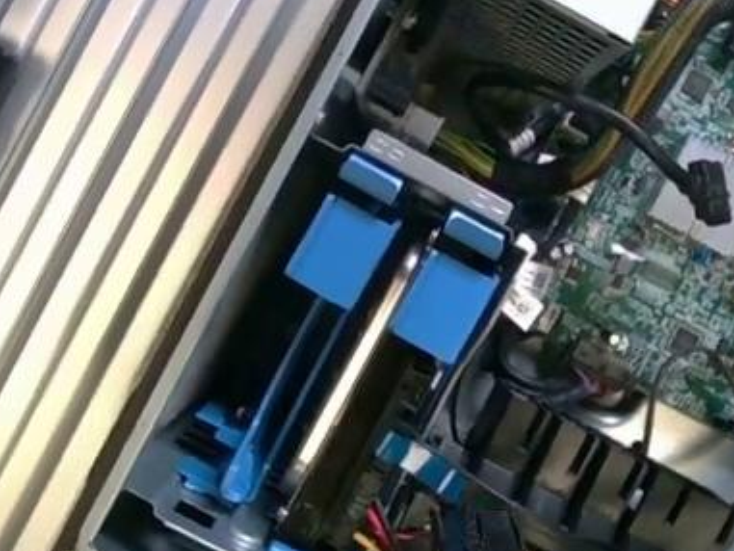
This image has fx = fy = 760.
For the disk at (359,357) and pixel (561,403), whose distance to the camera is larger?
(A) pixel (561,403) (B) the disk at (359,357)
(A)
Would you say pixel (345,532) sits under 500 millimetres away from the camera?
(A) Yes (B) No
(A)
camera to pixel (101,64) distance pls
(A) 368 millimetres (B) 180 millimetres
(A)
